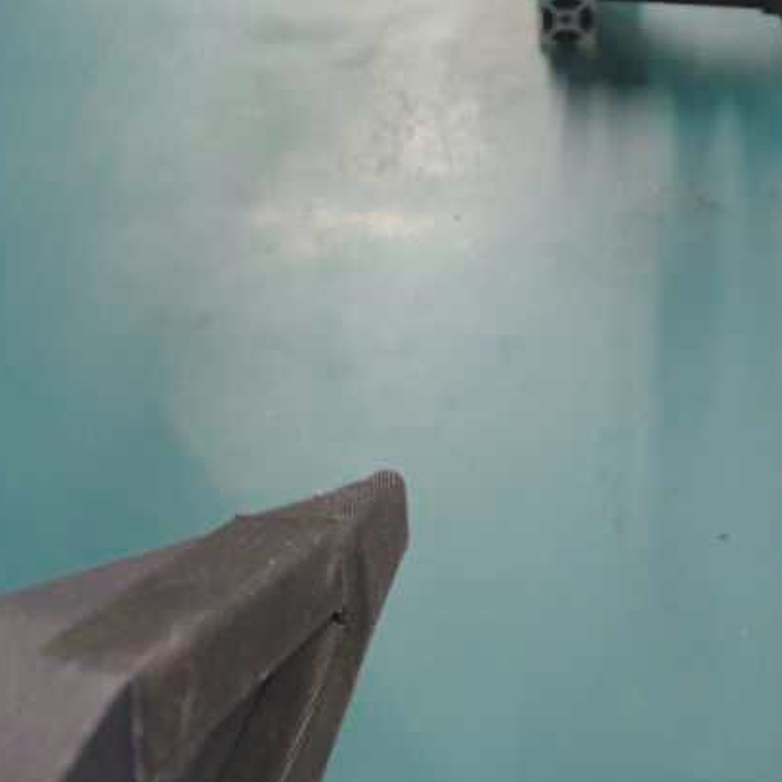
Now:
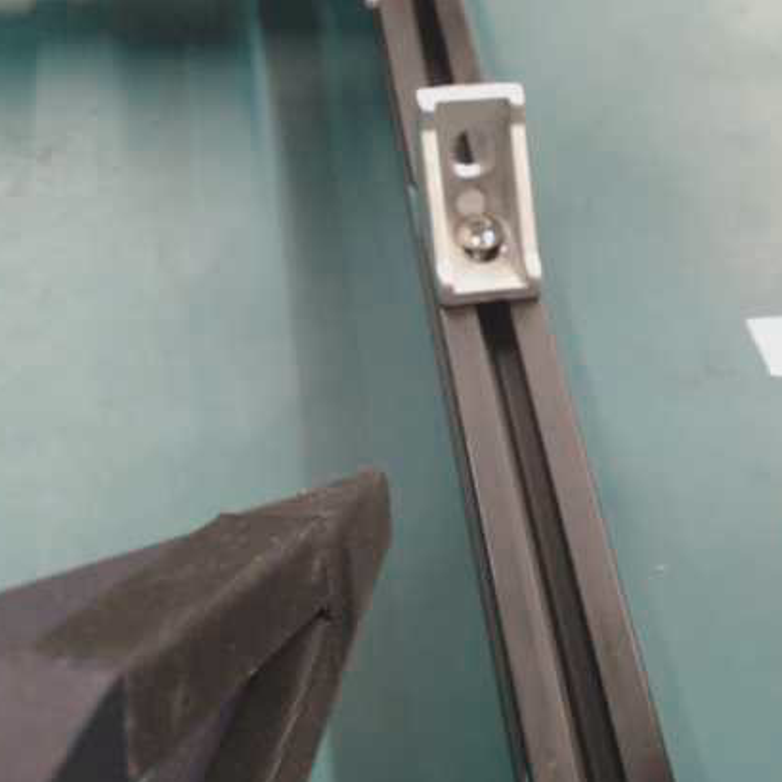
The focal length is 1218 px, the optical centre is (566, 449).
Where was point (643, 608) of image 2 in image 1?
out of view
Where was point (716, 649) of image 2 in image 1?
out of view
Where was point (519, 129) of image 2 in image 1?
out of view
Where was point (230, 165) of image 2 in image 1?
out of view
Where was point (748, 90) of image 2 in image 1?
out of view
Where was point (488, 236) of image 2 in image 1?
out of view
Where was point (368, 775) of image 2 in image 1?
out of view
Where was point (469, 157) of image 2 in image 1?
out of view
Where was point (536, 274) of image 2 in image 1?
out of view
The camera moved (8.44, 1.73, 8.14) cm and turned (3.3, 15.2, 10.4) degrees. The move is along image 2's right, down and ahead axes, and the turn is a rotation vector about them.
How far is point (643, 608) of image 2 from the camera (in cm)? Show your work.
Same point in image 1: out of view, so can't triangulate
Estimated depth ≈ 22.5 cm
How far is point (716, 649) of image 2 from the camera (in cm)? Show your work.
Same point in image 1: out of view, so can't triangulate
Estimated depth ≈ 22.1 cm
